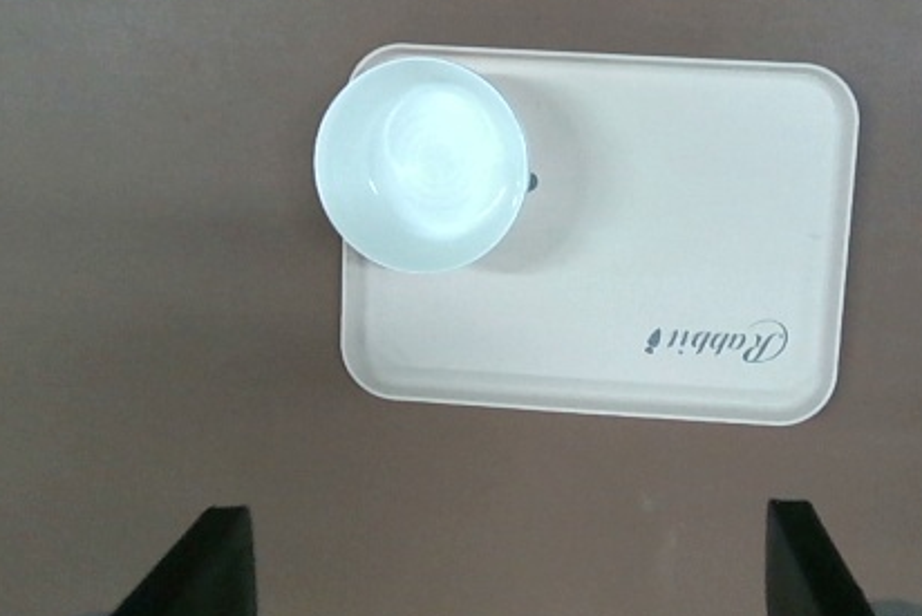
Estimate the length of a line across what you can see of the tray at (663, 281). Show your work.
Real size ≈ 21.8 cm
Edges: (586, 410), (609, 57)
Size in the image = √((609 - 586)² + (410 - 57)²) = 354 px
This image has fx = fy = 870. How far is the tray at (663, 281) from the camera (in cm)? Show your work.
Distance from the camera = focal length × real size / size in the image = 870 × 21.8 / 354 = 53.6 cm
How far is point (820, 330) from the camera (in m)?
0.53
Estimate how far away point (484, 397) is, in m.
0.55
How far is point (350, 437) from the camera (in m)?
0.55
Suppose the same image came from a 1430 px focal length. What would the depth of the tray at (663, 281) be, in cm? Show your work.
Distance from the camera = focal length × real size / size in the image = 1430 × 21.8 / 354 = 88.1 cm
